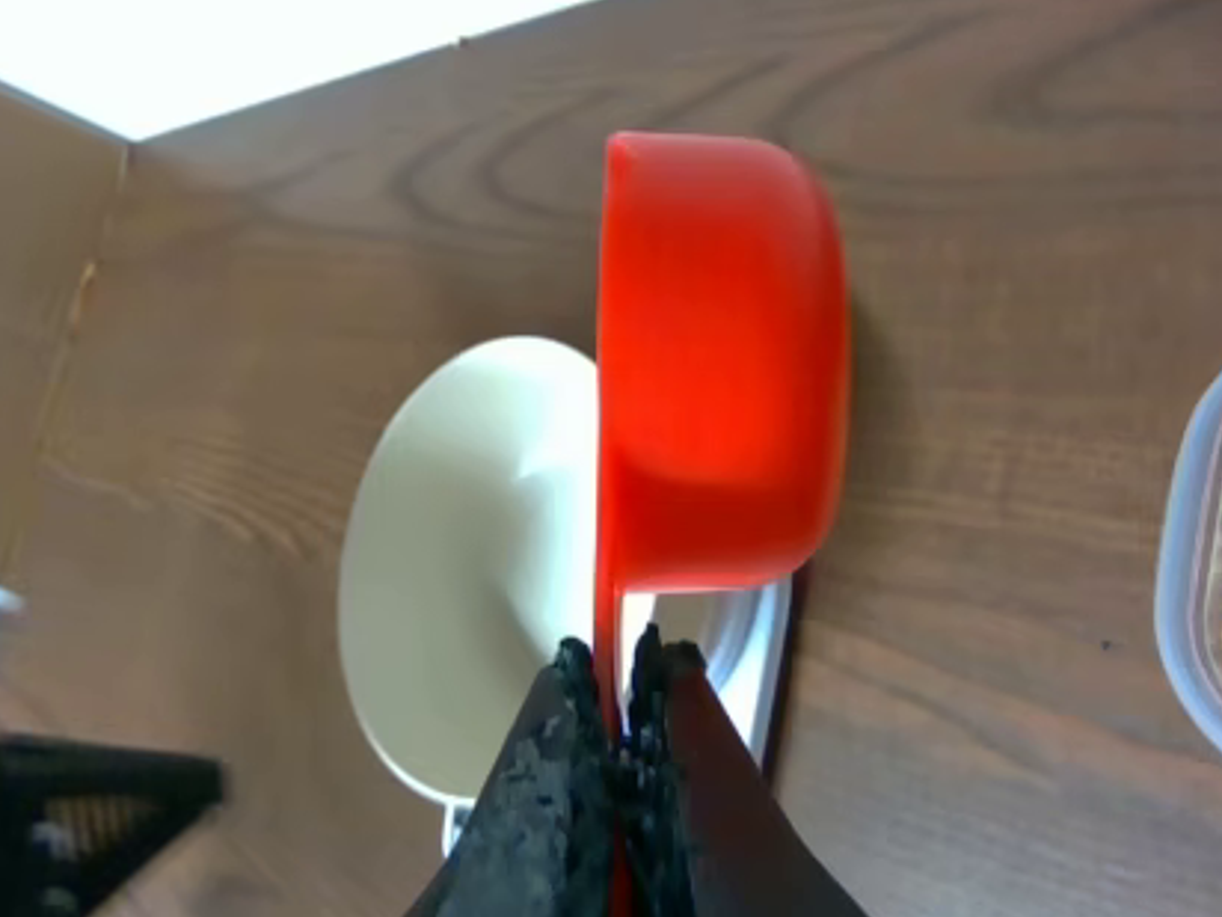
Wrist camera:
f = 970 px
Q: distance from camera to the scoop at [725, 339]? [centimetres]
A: 9.2
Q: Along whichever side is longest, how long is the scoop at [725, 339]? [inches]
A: 1.9
